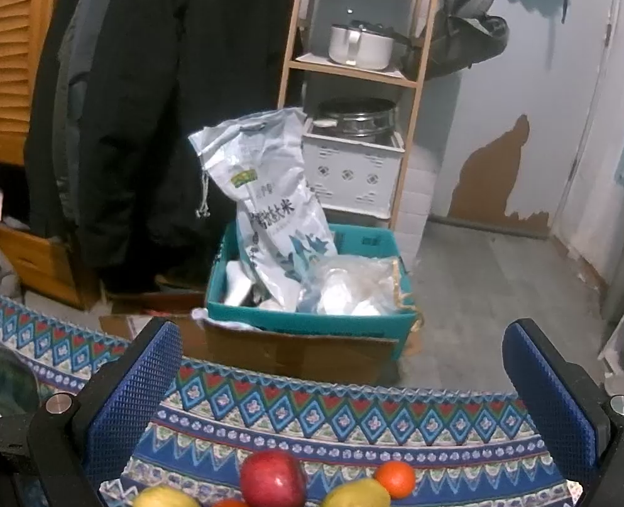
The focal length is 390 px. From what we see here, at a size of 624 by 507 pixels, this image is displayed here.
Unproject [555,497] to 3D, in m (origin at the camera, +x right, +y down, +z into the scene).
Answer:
(0.269, 0.294, 0.317)

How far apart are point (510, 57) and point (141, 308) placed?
5.310 feet

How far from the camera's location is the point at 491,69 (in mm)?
1353

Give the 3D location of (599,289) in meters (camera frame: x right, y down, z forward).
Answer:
(1.250, 0.196, 1.362)

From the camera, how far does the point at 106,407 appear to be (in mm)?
72

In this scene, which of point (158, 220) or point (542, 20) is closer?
point (158, 220)

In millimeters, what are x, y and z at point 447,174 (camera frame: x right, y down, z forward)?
(604, -346, 1633)

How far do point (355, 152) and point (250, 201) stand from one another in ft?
0.918

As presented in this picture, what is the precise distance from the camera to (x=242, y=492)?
0.320m

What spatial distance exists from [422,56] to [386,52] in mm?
97

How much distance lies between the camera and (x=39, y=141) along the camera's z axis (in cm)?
62.7

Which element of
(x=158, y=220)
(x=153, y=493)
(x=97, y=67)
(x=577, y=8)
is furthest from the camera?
(x=577, y=8)

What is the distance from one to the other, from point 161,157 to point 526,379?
0.735 m

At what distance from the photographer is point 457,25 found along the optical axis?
69.4cm

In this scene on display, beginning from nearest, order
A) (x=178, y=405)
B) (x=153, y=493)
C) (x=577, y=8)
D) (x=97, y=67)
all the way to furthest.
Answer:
(x=153, y=493)
(x=178, y=405)
(x=97, y=67)
(x=577, y=8)

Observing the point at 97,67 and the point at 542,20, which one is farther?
the point at 542,20

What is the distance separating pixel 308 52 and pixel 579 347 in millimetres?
1276

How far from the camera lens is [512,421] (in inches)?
16.39

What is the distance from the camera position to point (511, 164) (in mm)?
1567

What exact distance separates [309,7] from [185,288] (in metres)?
0.824

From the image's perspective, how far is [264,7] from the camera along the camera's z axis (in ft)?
2.451

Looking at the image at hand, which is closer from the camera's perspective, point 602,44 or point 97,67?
point 97,67

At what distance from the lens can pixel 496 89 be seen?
4.579 feet
